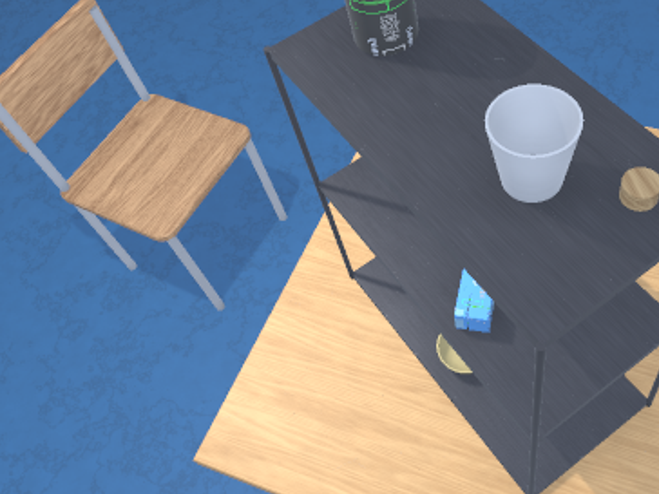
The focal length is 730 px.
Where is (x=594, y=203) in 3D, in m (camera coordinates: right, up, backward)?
(0.253, 0.041, -0.676)

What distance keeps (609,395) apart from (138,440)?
1.568 metres

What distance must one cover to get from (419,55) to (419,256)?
29.3 centimetres

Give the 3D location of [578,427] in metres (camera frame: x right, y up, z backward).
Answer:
(0.382, -0.278, -1.098)

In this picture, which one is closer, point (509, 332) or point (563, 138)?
point (563, 138)

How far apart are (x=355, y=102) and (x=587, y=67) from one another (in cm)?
216.6

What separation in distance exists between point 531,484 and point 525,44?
0.578 meters

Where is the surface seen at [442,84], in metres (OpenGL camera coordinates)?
(0.125, 0.181, -0.797)

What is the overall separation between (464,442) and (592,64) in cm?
200.8

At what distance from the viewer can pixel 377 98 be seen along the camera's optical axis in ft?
2.641

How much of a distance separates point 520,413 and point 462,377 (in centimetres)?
32.4

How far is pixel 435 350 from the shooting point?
1.218 m

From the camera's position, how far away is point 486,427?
113.1 centimetres

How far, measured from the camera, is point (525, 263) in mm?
658

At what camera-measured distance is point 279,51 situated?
0.877 m

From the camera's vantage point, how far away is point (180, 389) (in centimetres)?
233.5

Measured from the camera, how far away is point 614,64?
2.664 metres

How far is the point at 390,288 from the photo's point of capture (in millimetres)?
1298

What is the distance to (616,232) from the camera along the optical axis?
2.147ft
